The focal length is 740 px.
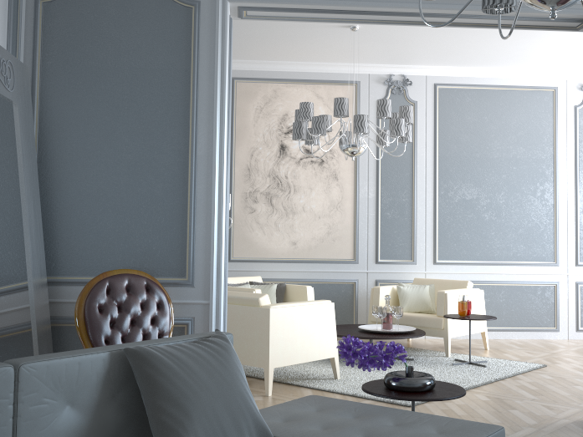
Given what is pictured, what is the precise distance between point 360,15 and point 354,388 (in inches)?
93.7

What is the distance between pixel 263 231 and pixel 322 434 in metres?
5.03

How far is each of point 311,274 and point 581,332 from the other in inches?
111

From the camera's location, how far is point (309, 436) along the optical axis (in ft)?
7.67

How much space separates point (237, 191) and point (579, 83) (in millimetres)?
3705

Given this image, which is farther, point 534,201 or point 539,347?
point 534,201

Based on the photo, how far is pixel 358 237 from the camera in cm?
743

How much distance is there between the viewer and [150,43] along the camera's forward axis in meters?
3.71

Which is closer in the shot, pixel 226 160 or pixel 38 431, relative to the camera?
pixel 38 431

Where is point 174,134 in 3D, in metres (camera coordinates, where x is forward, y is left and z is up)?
(3.71, 0.59, 0.42)

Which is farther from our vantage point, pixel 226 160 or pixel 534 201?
pixel 534 201

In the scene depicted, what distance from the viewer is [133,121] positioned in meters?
3.70

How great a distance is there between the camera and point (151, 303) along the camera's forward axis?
3.49 metres

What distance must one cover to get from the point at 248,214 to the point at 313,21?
3.54m

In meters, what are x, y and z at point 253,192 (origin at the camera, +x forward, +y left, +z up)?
(7.37, 0.37, 0.26)

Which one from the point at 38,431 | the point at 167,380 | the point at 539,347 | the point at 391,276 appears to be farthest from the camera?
the point at 391,276

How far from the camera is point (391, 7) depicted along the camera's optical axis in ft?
12.5

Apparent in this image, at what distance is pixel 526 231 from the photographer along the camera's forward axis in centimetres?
753

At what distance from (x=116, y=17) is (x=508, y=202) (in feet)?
16.3

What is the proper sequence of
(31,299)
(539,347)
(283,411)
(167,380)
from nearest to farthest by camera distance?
(167,380)
(283,411)
(31,299)
(539,347)

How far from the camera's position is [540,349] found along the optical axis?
6806mm

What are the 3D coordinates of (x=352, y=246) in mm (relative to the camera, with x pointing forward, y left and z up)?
(7415, -610, -274)

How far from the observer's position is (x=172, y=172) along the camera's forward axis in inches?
146
